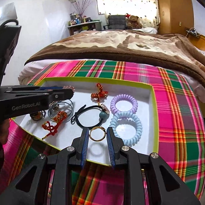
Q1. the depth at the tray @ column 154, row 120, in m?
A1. The camera is 0.133 metres from the tray @ column 154, row 120.

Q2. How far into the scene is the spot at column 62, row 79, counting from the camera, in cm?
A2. I'd say 22.5 centimetres.

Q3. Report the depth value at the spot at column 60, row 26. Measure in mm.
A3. 1524 millimetres, roughly.

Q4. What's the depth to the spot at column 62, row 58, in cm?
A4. Estimated at 50.3 centimetres.

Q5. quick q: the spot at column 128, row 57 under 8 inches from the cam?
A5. no

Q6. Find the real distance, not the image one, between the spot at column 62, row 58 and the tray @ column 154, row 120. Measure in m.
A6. Roughly 0.565 metres.

